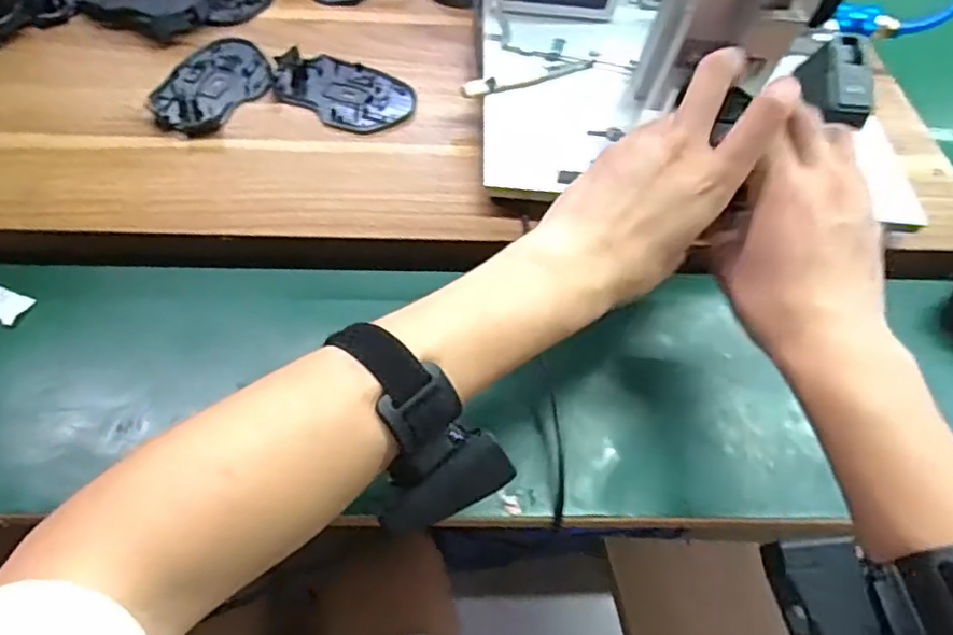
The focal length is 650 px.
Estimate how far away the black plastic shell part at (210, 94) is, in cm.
51.8
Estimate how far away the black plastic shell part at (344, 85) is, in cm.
52.8
